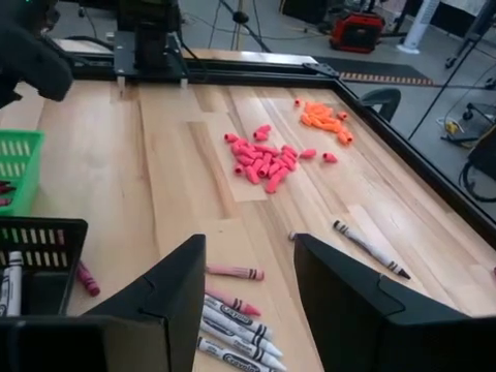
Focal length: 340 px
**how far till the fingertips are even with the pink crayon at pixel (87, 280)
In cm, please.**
About 13.6 cm.

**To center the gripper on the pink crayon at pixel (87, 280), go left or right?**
Left for the pink crayon at pixel (87, 280).

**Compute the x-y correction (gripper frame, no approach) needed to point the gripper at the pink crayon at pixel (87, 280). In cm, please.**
Move 12.3 cm left and 11.4 cm down.

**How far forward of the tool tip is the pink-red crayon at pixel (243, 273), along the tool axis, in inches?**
6.6 in more.

